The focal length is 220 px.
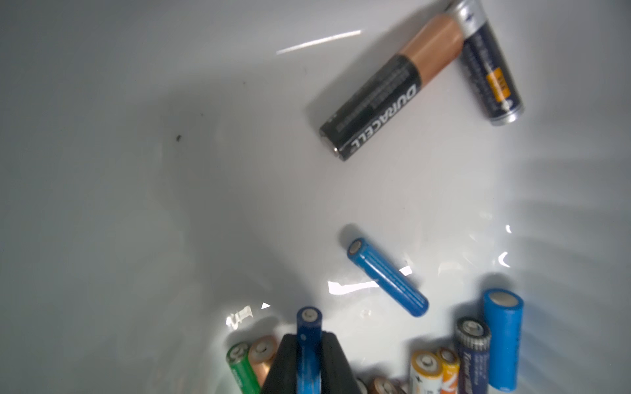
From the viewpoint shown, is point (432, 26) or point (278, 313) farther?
point (278, 313)

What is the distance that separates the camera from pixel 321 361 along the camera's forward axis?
8.2 centimetres

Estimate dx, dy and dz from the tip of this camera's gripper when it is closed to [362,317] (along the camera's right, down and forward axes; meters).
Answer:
(0.025, -0.001, 0.010)

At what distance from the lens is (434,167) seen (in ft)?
0.279

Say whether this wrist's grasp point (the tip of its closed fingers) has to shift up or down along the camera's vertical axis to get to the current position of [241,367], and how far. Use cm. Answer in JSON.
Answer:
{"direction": "down", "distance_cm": 1.8}

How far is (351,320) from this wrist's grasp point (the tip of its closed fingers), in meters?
0.022

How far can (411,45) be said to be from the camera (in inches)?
2.72

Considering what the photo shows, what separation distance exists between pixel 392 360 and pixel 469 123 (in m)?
0.111

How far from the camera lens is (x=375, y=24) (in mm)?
71

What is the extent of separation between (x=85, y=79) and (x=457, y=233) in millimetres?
145

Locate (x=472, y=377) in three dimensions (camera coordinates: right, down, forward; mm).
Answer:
(80, 78, 108)

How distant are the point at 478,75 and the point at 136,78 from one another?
11.1 cm

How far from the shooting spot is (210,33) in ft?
0.222

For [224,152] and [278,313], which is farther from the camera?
[278,313]

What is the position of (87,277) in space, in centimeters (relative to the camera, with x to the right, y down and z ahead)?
(-9.1, 2.7, 9.1)

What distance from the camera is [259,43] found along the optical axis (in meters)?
0.069

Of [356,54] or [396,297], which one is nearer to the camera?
[356,54]

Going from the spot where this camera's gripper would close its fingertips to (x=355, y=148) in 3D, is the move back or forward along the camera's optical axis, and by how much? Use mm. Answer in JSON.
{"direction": "back", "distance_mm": 21}

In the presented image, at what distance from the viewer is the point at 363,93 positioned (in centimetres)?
7.1

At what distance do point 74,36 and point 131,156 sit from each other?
0.034 metres

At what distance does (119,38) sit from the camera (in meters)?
0.067

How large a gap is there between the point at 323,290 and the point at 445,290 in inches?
2.29

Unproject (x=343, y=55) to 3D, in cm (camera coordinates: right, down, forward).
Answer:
(1.1, -4.7, 7.3)

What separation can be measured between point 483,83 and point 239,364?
5.59 inches

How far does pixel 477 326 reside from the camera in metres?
0.106
